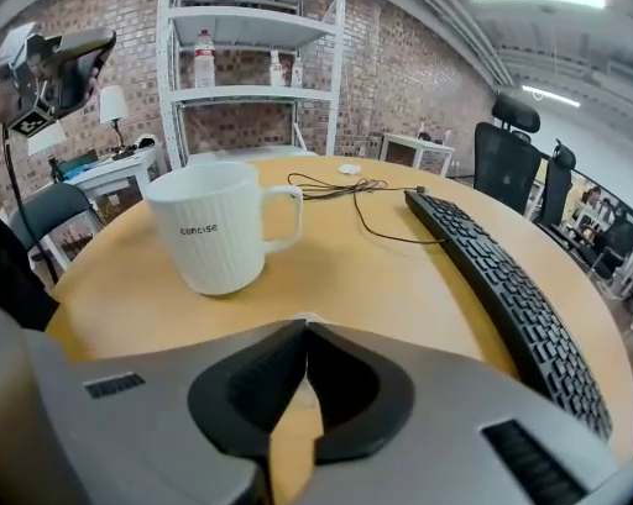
how far is it point <477, 150> to point <156, 167>
I need it in mm. Tell me briefly. -> The 3D distance between point <477, 150> and point <156, 167> comes to 2130 millimetres.
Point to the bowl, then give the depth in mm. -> I'd need a view that shows the bowl, and this one doesn't.
distance from point <439, 138> to point <220, 203> (mm)? Tell me briefly. -> Straight-line distance, point <439, 138> to point <220, 203>: 3282 millimetres.
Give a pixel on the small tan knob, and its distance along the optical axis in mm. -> I'd need a view that shows the small tan knob, and this one doesn't.
Locate the cup with one point. -> <220, 226>
